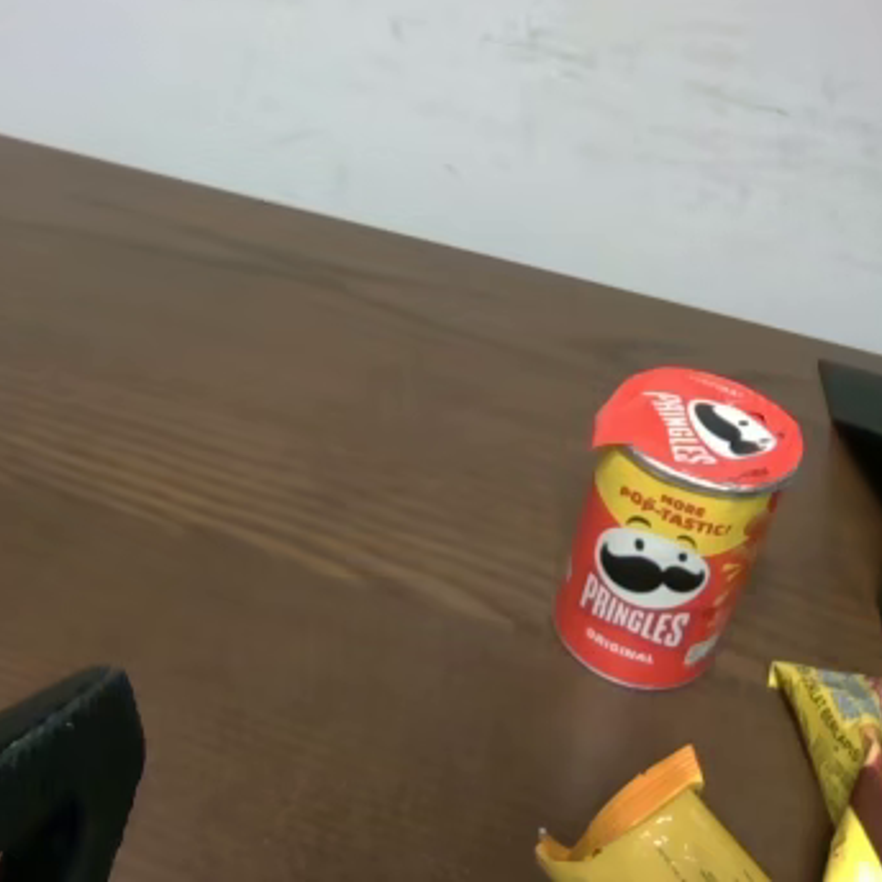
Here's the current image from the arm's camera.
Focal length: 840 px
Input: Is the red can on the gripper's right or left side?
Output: Right.
